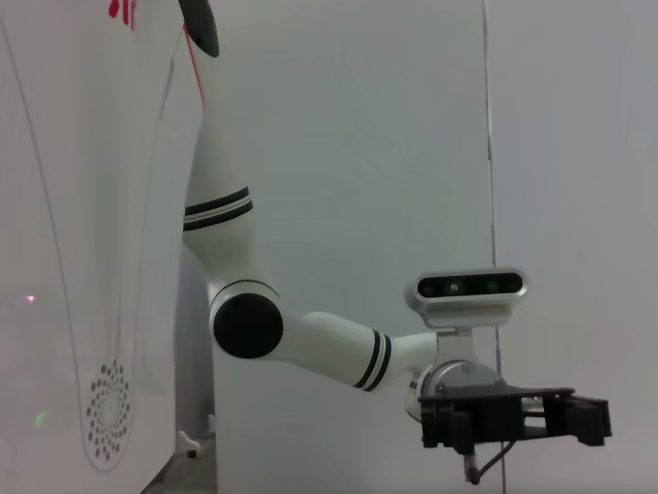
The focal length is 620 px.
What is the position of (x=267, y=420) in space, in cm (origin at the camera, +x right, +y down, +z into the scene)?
(-9.4, 23.8, 86.7)

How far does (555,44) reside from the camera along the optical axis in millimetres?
788

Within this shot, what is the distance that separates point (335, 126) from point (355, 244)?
16.0cm

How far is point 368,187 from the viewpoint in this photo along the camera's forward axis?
82.9 centimetres

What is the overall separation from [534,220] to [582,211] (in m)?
0.060

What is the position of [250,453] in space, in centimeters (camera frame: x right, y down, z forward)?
(-11.9, 28.4, 87.0)

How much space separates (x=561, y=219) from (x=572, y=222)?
0.013 metres

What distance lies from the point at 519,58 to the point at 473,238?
23.4 cm

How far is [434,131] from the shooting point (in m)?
0.812

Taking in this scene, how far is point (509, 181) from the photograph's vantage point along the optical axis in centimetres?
80.4

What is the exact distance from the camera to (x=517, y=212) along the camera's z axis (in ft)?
2.641

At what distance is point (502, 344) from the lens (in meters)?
0.816

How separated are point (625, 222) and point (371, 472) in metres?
0.465

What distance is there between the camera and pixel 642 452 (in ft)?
2.656

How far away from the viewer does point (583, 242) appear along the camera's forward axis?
797 mm

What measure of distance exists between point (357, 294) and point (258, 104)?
289 mm

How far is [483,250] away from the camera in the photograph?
2.668 feet

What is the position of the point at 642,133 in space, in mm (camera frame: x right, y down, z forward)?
(380, -143, 782)
